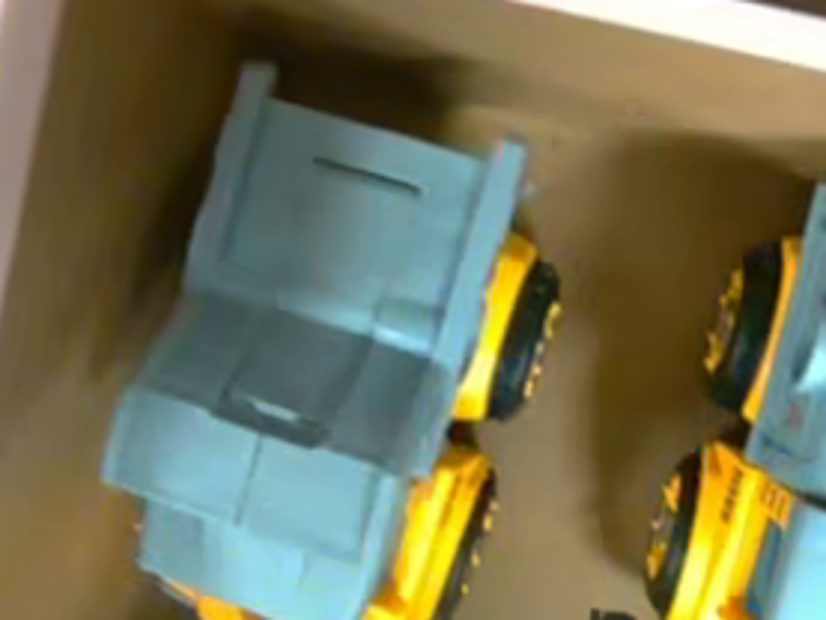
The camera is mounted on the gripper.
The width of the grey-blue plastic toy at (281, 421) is 1.8 inches.
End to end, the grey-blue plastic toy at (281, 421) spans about 3.0 inches.
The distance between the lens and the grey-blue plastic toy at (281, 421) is 5.6 inches.
